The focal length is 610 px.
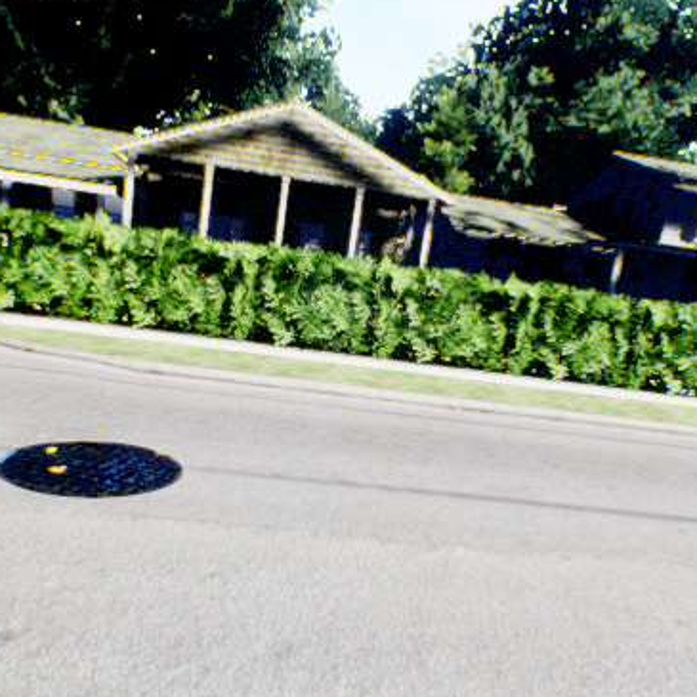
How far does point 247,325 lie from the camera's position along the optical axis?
10957mm

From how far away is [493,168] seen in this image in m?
48.9

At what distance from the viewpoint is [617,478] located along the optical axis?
5.62 m

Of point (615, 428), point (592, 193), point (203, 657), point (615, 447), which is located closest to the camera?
point (203, 657)

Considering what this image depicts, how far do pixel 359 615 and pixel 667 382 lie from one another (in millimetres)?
11362

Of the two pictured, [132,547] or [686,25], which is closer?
[132,547]

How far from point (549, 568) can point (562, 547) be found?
39 cm

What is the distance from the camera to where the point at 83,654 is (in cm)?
203

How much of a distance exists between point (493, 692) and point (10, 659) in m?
1.70

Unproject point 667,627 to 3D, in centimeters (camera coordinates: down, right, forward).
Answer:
(133, 150, 292)

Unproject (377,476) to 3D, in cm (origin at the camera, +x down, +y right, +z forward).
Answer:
(98, 21, 458)

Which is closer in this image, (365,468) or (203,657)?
(203,657)

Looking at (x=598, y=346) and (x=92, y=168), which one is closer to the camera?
(x=598, y=346)

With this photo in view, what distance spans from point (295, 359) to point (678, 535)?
6.20 m

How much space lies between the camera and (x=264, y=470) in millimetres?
4307

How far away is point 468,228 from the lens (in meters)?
28.0

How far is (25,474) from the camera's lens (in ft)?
11.6

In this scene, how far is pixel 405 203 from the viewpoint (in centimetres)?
2296

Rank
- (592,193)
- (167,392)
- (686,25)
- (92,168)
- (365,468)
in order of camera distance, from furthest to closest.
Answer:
(686,25) → (592,193) → (92,168) → (167,392) → (365,468)

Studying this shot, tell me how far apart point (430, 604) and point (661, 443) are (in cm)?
599

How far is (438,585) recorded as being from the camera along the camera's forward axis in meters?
2.96

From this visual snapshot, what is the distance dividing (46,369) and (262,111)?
15.1 metres

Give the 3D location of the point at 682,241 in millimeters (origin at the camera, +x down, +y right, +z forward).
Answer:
(-5101, 16249, 31356)
